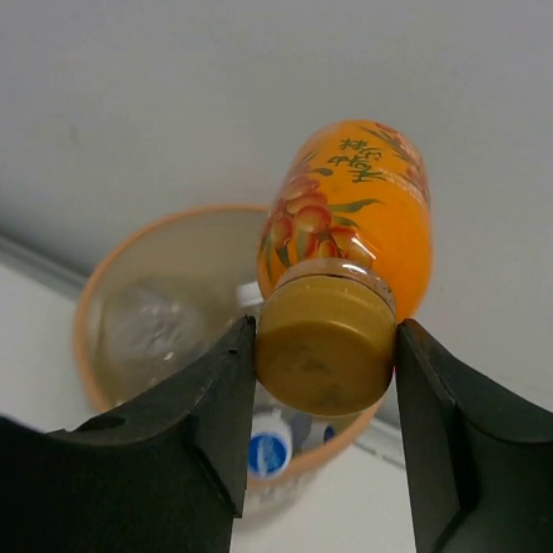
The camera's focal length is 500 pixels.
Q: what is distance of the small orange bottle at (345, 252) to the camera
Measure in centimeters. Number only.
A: 15.1
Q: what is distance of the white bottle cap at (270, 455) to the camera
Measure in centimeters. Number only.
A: 26.6
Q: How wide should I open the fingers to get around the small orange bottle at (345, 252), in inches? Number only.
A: 2.4
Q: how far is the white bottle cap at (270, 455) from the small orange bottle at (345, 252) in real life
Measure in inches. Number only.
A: 6.4
